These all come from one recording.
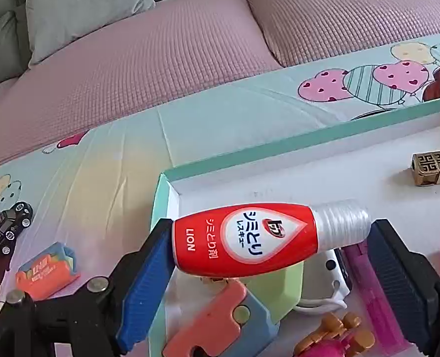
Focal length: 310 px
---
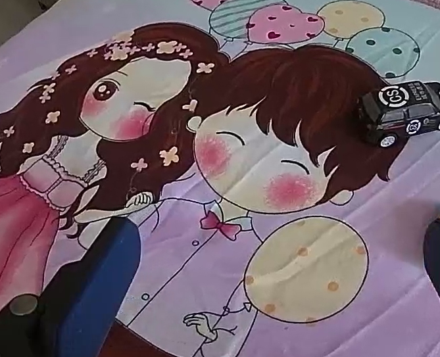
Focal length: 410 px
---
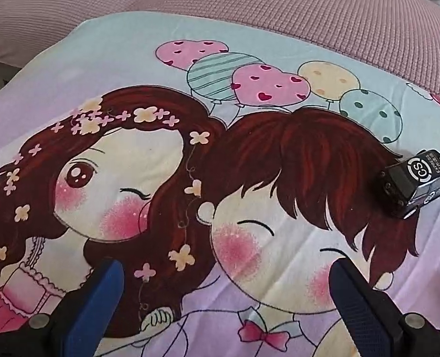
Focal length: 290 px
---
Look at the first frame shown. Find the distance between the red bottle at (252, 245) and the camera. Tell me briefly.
I'd estimate 0.105 m.
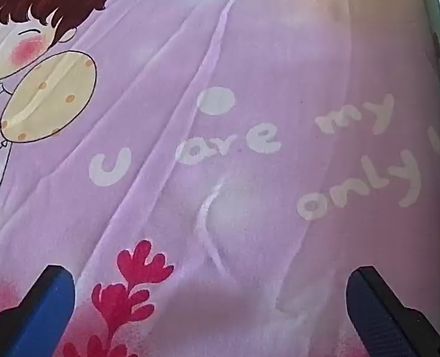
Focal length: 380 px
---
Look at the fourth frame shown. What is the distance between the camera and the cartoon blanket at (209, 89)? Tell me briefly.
Roughly 0.190 m from the viewpoint.
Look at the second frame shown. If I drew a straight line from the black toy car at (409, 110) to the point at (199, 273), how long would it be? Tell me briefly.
I'd say 0.156 m.
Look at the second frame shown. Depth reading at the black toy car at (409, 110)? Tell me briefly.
Around 0.222 m.
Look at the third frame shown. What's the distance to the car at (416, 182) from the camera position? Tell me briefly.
Maybe 0.143 m.
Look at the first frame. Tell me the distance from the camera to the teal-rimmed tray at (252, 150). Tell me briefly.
0.230 m or so.
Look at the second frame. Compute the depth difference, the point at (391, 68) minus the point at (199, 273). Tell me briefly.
The point at (391, 68) is farther by 0.048 m.
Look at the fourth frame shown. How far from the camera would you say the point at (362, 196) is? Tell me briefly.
0.157 m from the camera.
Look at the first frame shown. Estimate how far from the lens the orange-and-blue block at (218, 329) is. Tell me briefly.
It's 0.157 m away.
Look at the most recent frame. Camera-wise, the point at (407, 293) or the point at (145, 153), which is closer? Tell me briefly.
That's the point at (407, 293).
